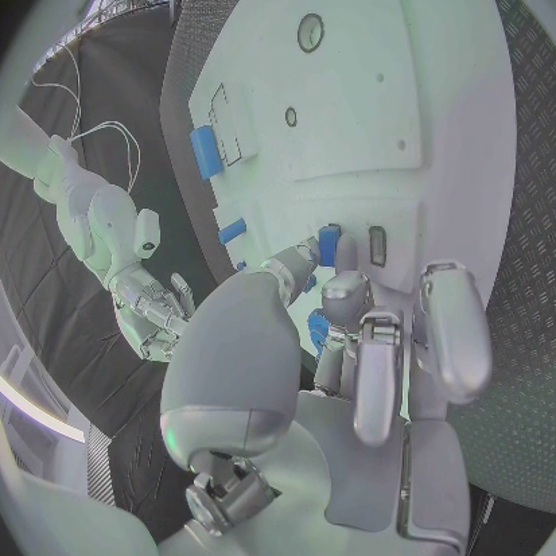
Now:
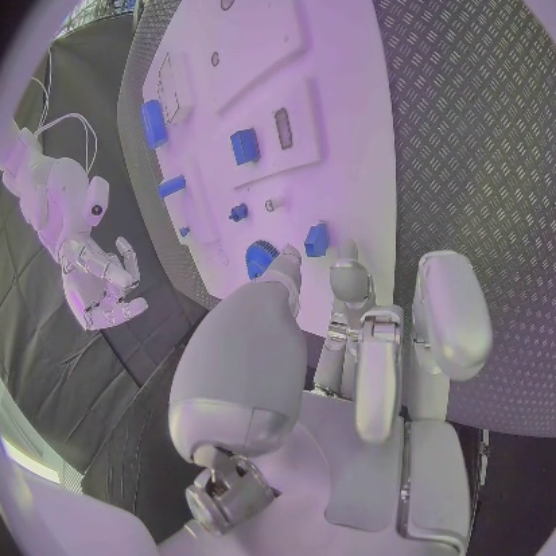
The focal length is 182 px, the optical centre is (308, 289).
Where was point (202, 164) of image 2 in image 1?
[267, 218]
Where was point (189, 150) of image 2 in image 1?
[250, 194]
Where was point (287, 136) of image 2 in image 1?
[381, 257]
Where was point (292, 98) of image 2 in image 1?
[395, 222]
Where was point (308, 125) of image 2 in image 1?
[407, 259]
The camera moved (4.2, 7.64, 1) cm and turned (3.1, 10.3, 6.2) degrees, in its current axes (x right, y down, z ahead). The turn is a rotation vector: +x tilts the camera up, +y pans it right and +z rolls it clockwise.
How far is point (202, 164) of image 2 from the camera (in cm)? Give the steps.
Same point in image 1: (267, 218)
Lens distortion: too large to triangulate
Depth ≈ 18.7 cm
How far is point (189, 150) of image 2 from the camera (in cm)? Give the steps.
Same point in image 1: (250, 194)
Lens distortion: too large to triangulate
Depth ≈ 18.9 cm
